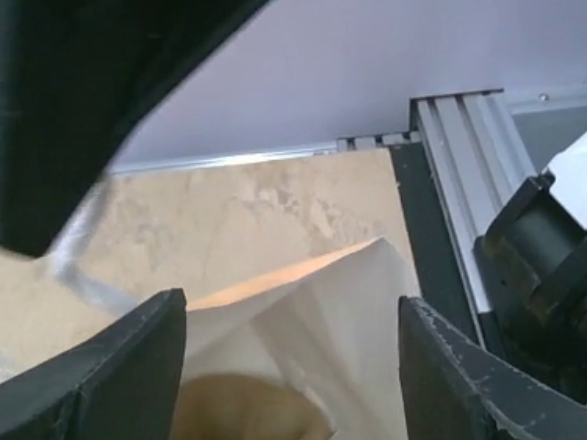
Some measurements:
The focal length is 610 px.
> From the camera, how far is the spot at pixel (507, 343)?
Depth: 443 millimeters.
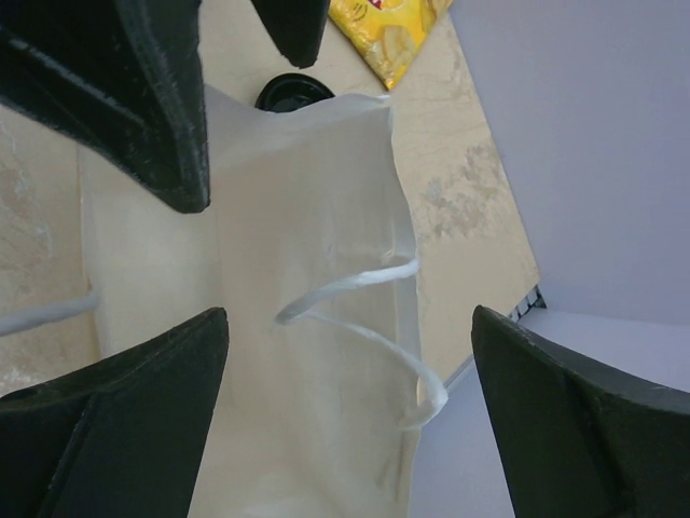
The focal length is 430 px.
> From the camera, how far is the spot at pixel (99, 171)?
Depth: 346 millimeters.
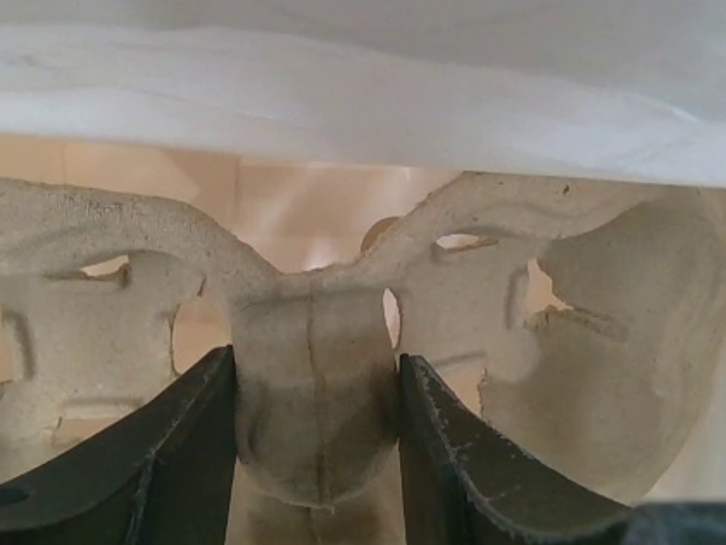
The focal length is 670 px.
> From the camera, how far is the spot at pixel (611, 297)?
Depth: 152 millimeters.
